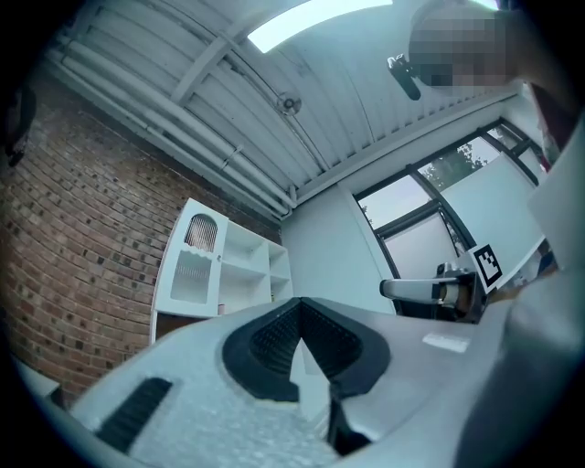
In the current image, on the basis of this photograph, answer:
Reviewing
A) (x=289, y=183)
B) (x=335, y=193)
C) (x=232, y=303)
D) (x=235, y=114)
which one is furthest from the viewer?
(x=289, y=183)

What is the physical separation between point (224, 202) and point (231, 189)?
8.06 inches

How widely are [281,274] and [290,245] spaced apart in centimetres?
60.0

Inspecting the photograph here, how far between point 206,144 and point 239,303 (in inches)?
57.31

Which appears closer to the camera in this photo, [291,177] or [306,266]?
[306,266]

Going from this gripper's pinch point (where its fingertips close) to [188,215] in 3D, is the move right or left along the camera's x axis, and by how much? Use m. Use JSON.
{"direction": "left", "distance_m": 0.630}

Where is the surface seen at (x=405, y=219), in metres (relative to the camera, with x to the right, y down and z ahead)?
(1.312, -0.150, 1.382)

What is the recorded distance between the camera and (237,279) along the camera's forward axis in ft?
3.426

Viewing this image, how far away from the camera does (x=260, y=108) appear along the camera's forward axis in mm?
1108

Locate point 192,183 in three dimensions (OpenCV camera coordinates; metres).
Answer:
(-1.002, -0.481, 1.123)

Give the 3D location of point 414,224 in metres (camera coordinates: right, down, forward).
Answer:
(1.414, -0.095, 1.333)

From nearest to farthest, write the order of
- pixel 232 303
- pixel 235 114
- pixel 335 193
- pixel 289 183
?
pixel 232 303 < pixel 235 114 < pixel 335 193 < pixel 289 183

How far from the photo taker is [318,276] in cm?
142.8

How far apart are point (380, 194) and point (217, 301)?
2148mm

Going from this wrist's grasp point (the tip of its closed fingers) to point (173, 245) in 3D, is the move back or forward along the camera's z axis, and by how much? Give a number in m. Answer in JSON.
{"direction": "forward", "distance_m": 0.442}

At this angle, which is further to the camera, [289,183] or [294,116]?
[289,183]

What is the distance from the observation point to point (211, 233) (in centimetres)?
78.2

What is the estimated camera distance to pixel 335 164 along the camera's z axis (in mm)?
1787

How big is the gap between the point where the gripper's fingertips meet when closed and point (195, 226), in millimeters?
845

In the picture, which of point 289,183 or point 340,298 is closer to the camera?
point 340,298

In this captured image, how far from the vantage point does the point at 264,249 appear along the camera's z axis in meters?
1.190

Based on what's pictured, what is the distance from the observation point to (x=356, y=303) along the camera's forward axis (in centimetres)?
110.0

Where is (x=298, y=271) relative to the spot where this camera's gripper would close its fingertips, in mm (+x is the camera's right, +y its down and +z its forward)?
(33, 410, 1501)

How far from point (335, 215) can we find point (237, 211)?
1.169m

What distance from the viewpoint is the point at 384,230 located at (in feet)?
4.915

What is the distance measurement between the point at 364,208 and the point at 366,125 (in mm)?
1096

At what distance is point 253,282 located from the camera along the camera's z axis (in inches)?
42.52
